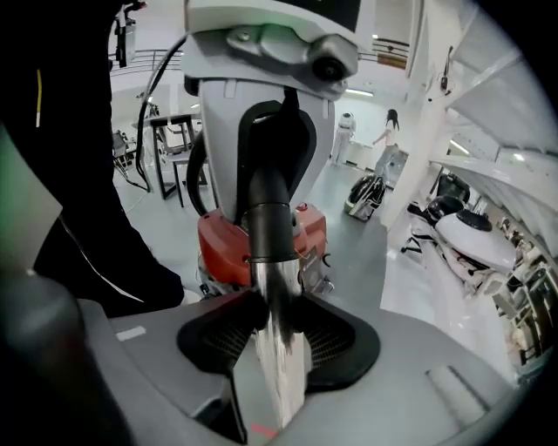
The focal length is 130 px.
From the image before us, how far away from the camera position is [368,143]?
3.209 m

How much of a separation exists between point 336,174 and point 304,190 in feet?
8.939

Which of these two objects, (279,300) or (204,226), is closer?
(279,300)

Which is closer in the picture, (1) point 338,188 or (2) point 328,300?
(2) point 328,300

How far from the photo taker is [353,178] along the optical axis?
241.5 cm

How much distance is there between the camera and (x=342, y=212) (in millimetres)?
1221

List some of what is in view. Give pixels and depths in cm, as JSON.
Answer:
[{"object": "black collar", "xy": [268, 236], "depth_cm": 9.1}]

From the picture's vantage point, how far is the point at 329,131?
8.6 centimetres

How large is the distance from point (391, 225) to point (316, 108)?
1.405m

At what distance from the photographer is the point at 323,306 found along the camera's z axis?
71 mm

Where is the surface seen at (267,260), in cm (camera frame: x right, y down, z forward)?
(-0.8, 2.3, 8.6)

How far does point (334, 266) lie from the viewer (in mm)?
696

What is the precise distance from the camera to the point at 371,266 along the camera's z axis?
0.711 m

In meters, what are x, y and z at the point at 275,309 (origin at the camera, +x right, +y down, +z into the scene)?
(-0.003, 0.056, 0.079)

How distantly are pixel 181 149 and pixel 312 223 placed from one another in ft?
13.755

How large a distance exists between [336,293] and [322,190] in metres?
1.356

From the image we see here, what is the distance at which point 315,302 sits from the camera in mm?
77

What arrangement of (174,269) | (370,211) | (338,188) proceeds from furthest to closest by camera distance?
(338,188) > (370,211) > (174,269)
